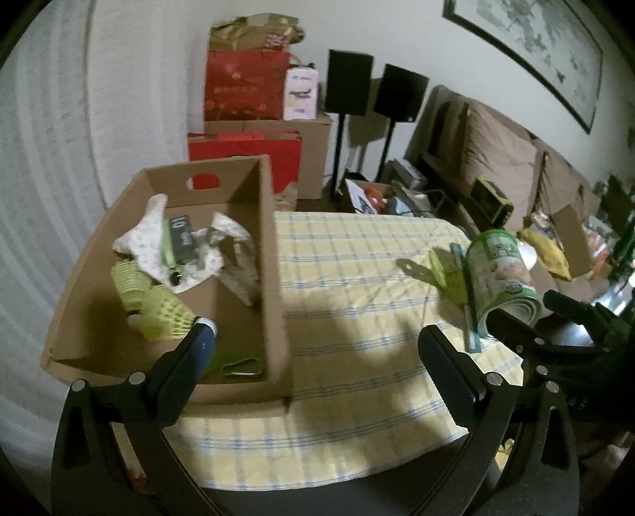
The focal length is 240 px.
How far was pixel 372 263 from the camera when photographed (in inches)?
14.32

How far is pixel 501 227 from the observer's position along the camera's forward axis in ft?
1.871

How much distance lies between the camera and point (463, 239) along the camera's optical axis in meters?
0.450

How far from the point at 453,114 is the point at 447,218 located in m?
0.518

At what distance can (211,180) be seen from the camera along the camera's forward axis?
401mm

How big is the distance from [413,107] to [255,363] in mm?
1010

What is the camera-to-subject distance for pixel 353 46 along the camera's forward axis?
727 mm

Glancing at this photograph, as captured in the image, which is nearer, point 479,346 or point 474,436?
point 474,436

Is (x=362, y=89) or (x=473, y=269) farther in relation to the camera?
(x=362, y=89)

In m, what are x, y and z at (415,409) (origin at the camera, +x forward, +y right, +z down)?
(0.208, 0.105, 0.163)

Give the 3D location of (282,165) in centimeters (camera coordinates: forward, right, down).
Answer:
(61.0, -8.9, -23.7)

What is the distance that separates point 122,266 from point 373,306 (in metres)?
0.319

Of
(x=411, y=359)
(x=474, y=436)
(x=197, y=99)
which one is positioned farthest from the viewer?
(x=197, y=99)

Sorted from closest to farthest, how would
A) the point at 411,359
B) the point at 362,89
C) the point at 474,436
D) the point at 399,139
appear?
1. the point at 474,436
2. the point at 411,359
3. the point at 362,89
4. the point at 399,139

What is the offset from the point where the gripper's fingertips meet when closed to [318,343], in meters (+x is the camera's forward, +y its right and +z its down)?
(0.129, 0.002, 0.062)

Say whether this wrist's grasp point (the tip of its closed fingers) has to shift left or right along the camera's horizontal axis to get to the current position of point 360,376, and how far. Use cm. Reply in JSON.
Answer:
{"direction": "right", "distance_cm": 4.7}

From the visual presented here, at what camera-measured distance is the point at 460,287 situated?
0.338m

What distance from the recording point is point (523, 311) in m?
0.227

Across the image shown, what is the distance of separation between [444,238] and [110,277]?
0.565 meters

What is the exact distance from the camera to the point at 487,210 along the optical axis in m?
0.583

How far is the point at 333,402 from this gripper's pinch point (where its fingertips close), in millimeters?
137

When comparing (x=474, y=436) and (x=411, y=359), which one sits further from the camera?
(x=411, y=359)

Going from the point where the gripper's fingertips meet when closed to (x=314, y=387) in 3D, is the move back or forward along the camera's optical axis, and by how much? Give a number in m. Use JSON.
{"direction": "forward", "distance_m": 0.090}

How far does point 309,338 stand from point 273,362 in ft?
0.393

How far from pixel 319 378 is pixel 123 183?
390 mm

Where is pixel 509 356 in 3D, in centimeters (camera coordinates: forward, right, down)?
(25.7, 28.6, 14.9)

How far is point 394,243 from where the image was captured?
407 millimetres
